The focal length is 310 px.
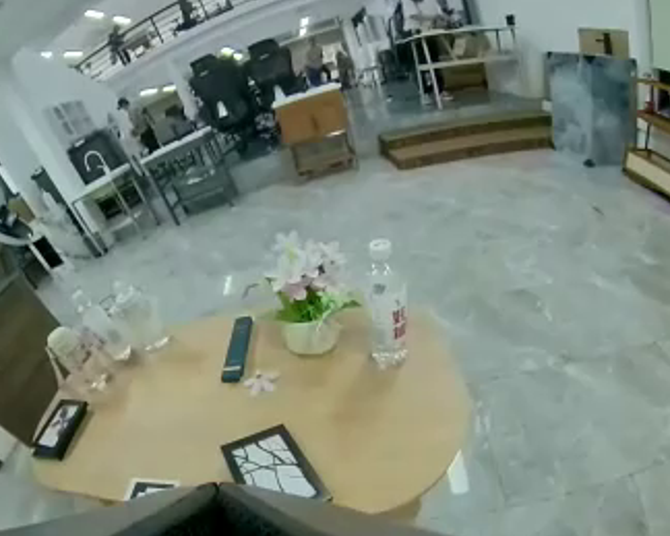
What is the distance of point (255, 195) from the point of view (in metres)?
3.039

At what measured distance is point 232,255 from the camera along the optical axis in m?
2.103

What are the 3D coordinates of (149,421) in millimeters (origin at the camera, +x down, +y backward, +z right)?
(306, -498, -360)

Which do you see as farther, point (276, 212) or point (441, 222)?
point (276, 212)

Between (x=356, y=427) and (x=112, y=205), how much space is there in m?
3.991

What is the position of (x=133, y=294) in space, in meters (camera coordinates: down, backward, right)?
(0.048, -0.622, -0.461)

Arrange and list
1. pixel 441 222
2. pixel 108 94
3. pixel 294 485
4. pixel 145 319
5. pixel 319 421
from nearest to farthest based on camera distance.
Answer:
pixel 294 485, pixel 319 421, pixel 145 319, pixel 441 222, pixel 108 94

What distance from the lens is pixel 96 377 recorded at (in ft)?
1.975

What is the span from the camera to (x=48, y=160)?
8.686 feet

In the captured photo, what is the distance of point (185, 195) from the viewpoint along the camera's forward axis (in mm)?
3087

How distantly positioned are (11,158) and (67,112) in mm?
954

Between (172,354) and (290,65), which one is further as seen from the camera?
(290,65)

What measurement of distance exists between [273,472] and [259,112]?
3.838 metres

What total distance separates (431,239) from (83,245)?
376.5 centimetres

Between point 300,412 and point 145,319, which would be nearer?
point 300,412

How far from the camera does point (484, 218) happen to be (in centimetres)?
182.7

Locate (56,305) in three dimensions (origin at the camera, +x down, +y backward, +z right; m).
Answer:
(0.260, -2.276, -2.712)

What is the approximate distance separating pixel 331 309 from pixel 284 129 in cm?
256.8

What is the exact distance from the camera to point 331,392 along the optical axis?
51.7 cm

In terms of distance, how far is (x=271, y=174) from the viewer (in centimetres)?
319.2

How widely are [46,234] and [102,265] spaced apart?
1047 millimetres

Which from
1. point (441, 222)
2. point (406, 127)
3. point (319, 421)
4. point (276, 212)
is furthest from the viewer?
point (406, 127)

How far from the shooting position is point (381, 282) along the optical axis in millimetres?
481
